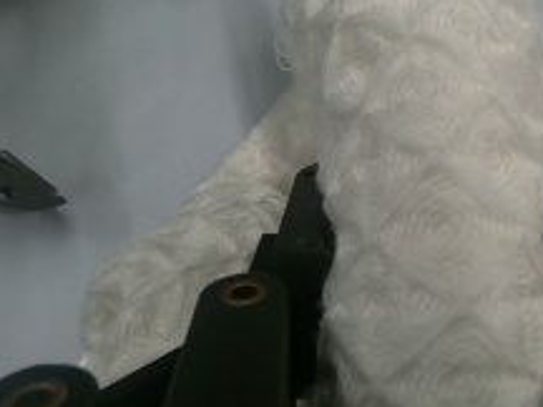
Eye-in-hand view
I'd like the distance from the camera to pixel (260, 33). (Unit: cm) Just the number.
16.3

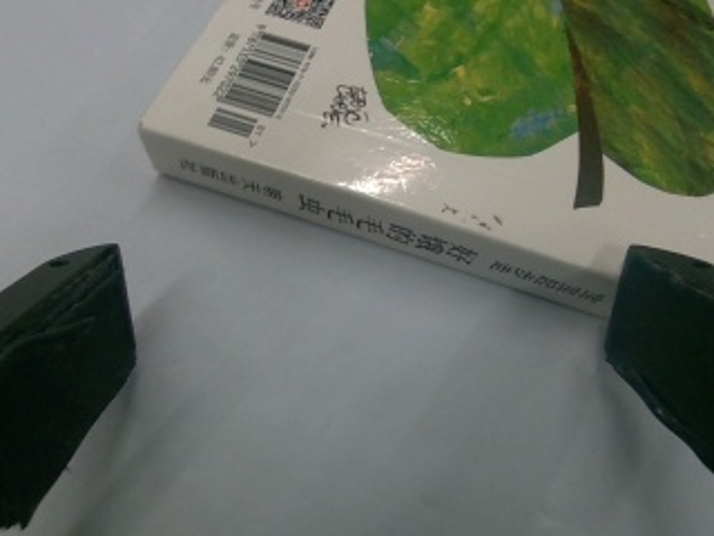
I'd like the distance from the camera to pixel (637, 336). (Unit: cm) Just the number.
8.0

